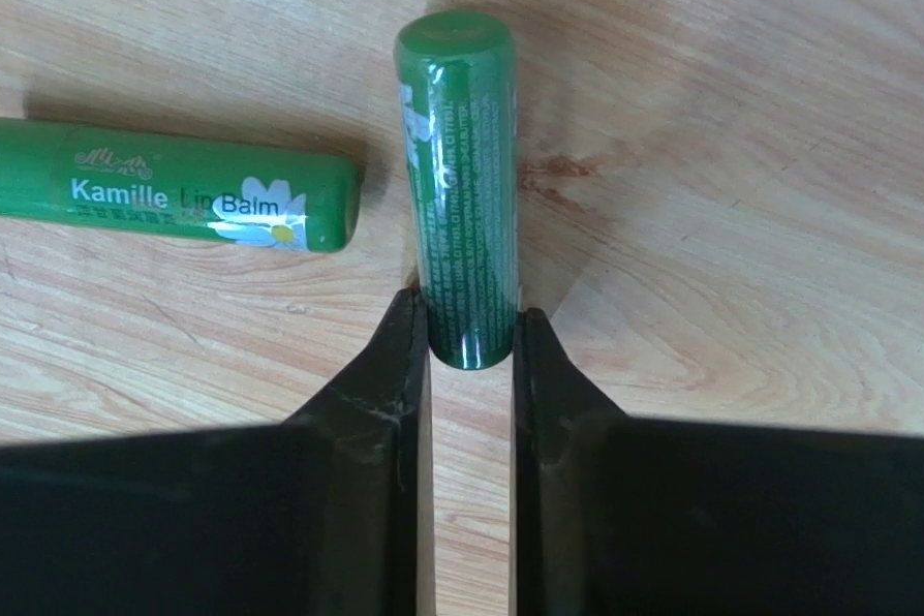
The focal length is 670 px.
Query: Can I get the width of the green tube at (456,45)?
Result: 1.8 centimetres
